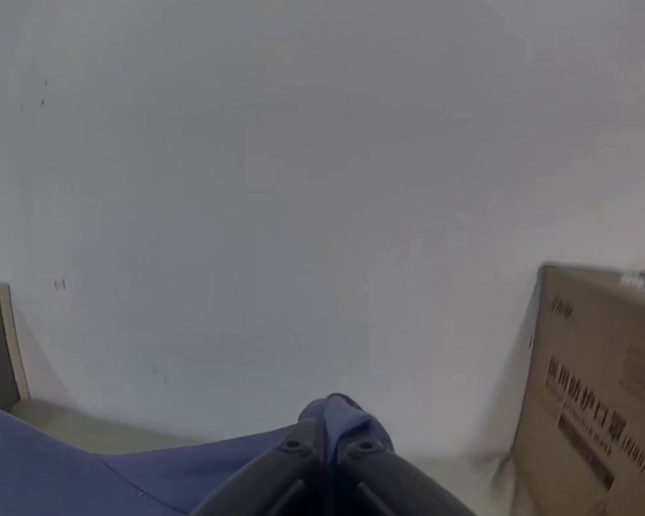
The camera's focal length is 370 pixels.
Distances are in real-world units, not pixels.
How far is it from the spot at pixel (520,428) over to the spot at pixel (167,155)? 108.0 cm
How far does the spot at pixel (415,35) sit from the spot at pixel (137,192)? 74.8 cm
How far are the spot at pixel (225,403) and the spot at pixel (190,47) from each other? 88.5 cm
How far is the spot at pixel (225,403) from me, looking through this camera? 86.4 cm
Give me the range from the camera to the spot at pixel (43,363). 92.7 cm
